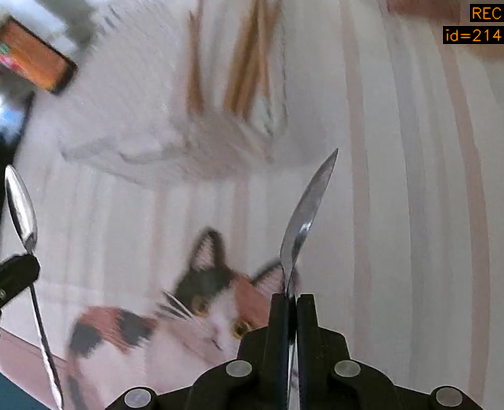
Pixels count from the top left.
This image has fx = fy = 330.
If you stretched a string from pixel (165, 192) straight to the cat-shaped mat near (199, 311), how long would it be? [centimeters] 11.1 centimeters
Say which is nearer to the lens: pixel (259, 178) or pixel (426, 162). Pixel (426, 162)
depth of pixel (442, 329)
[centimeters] 18.0 centimeters
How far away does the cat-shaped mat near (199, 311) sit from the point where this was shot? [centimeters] 25.2 centimeters
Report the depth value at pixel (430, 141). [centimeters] 21.4 centimeters
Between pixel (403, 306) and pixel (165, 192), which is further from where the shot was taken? Pixel (165, 192)
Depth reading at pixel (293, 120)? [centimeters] 26.2 centimeters
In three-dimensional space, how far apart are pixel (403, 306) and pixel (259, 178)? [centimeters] 14.7 centimeters
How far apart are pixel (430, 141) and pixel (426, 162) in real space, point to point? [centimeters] 1.8 centimeters
